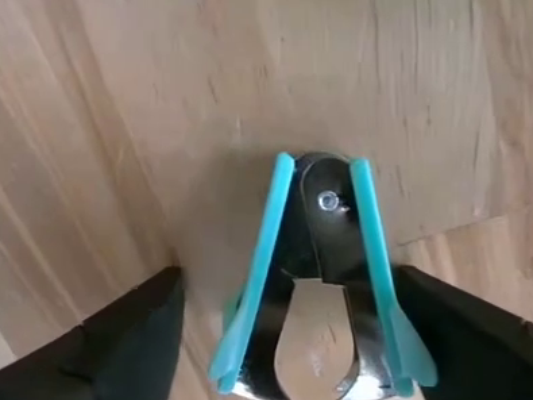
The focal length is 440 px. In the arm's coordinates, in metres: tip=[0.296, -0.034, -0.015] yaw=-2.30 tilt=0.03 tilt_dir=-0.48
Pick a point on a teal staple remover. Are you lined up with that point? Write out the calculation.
Teal staple remover: pixel (321, 252)
Going straight down, the gripper lands at: (294, 283)
Error right in the picture ≈ 0.004 m
Error up in the picture ≈ 0.015 m
Picture right, in the arm's axes = (cos(yaw), sin(yaw)) = (cos(-2.30), sin(-2.30)) = (-0.666, -0.746)
Picture up, in the arm's axes = (-sin(yaw), cos(yaw)) = (0.746, -0.666)
Move = error right · picture right + error up · picture up = 0.004 · (-0.666, -0.746) + 0.015 · (0.746, -0.666) = (0.009, -0.013) m
Goal = tip + move = (0.296, -0.034) + (0.009, -0.013) = (0.305, -0.047) m
Length of the move = √(0.009² + (-0.013)²) = 0.016 m
Lined up (within 0.02 m)? 0.016 < 0.02, so yes
